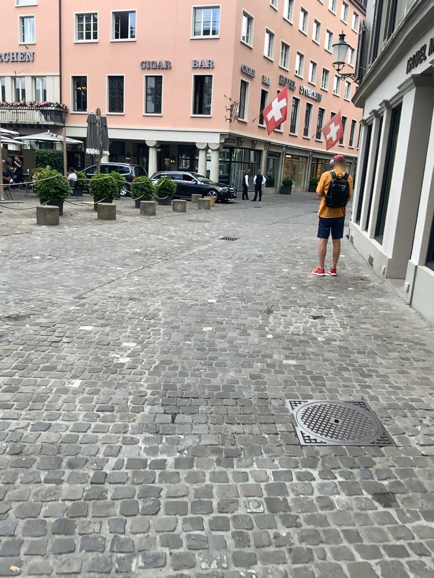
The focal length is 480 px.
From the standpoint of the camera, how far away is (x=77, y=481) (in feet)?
7.17

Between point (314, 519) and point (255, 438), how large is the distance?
0.66 meters

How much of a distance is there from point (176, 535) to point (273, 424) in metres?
1.01

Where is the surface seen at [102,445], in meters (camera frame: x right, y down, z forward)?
(-0.59, 0.84, 2.48)

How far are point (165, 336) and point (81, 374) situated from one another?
959 millimetres

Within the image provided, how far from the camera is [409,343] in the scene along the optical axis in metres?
4.14

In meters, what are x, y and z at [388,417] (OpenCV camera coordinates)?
(1.03, 0.80, 2.86)

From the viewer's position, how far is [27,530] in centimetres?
187

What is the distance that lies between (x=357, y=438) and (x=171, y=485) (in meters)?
1.08

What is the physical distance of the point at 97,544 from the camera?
1.80 m

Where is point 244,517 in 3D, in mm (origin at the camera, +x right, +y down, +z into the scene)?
(115, 965, 1979)

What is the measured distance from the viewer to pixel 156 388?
10.3ft

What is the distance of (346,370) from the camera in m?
3.53

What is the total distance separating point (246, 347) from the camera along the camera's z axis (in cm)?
391

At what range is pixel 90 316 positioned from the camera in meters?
4.44

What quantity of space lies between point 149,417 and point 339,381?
1368mm

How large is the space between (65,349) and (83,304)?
1.08 meters

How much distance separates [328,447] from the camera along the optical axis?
253 centimetres
